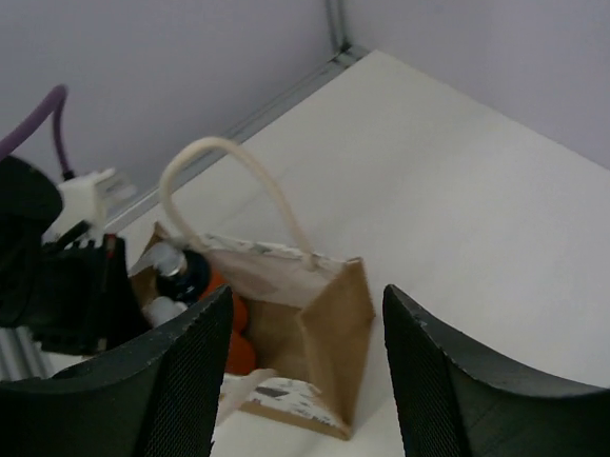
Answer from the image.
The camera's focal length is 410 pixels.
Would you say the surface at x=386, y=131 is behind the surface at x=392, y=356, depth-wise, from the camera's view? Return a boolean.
true
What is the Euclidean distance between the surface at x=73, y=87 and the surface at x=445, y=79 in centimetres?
54.9 centimeters
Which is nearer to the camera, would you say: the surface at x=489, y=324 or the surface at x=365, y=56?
the surface at x=489, y=324
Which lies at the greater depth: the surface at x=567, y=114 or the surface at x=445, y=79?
the surface at x=445, y=79
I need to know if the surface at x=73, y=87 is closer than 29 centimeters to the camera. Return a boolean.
false
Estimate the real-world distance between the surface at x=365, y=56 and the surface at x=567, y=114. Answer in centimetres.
36.9 centimeters
